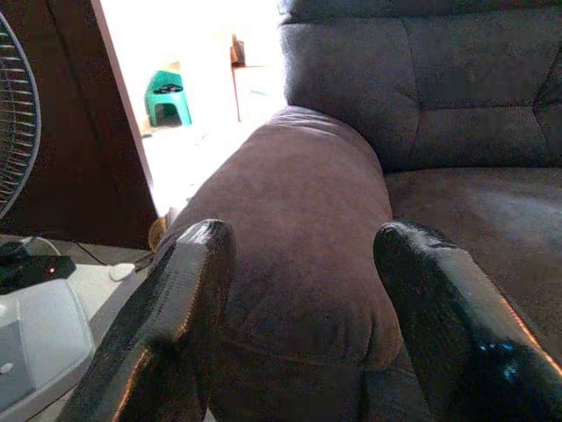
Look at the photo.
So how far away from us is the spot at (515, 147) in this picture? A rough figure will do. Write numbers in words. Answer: Seventy centimetres
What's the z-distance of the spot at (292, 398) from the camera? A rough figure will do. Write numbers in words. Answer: Forty-two centimetres
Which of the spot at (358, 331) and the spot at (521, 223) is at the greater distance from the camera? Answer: The spot at (521, 223)
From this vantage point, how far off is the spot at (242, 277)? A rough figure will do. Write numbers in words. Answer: Thirty-two centimetres
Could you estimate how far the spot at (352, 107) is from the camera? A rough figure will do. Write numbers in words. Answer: Seventy-two centimetres
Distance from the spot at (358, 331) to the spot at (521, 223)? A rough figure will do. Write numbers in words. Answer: Thirty-four centimetres
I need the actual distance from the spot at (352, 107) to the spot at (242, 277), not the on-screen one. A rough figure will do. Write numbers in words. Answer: Fifty-two centimetres
